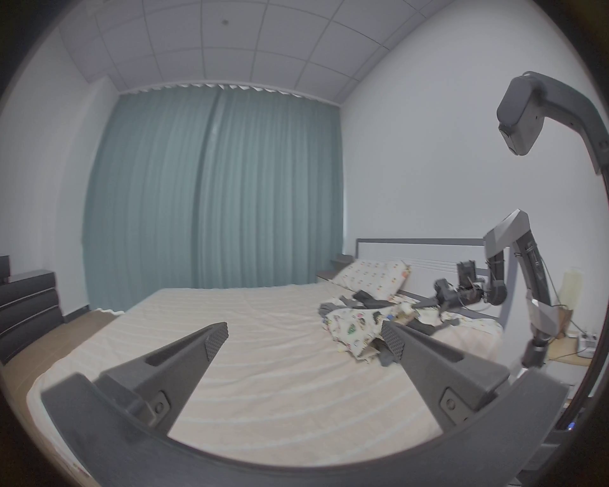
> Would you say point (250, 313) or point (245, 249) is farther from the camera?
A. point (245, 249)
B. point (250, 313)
A
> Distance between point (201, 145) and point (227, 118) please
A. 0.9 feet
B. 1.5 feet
B
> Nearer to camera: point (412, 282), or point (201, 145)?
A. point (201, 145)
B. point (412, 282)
B
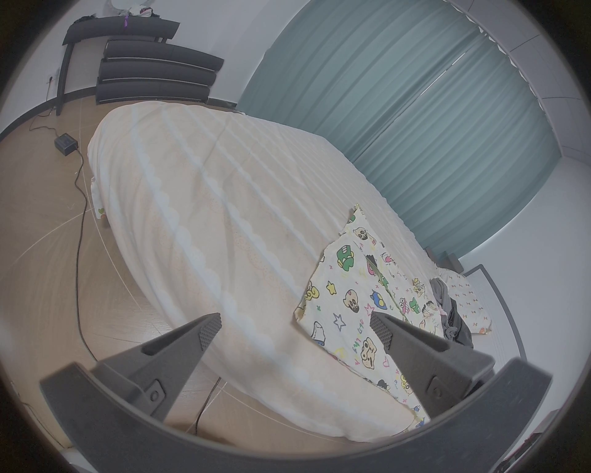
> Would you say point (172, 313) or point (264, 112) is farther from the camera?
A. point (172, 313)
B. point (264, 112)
B
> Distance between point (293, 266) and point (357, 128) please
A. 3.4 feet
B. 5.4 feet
B
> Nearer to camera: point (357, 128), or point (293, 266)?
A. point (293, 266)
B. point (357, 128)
A
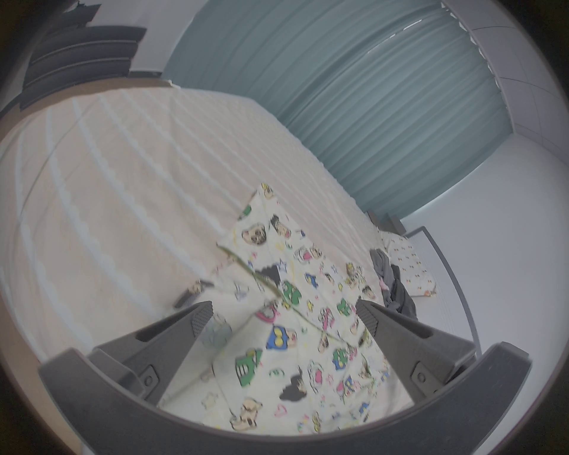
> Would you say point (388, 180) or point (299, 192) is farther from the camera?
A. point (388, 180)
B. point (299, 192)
A
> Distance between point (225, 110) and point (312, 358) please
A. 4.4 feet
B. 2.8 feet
B
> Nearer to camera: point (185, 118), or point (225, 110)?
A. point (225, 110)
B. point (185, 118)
B
